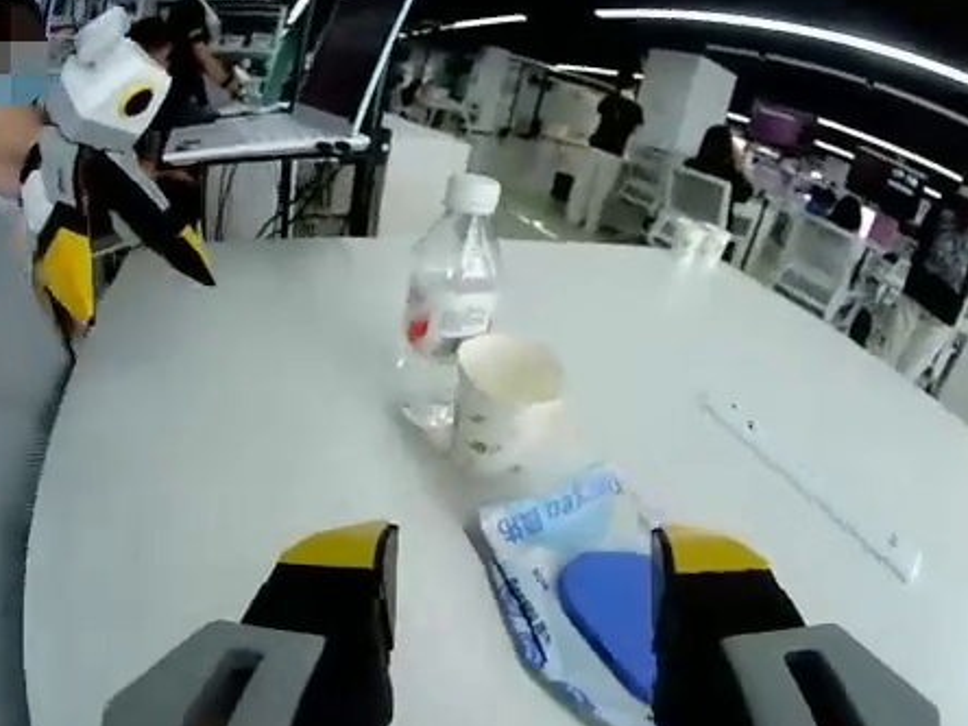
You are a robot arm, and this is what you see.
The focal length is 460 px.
Depth to the bottle, please. Approx. 0.279 m.
Set the gripper width for the cup at (509,406): how wide is it? Approx. 0.062 m.
Give me the range from the camera to the cup at (509,406). Approx. 0.252 m.
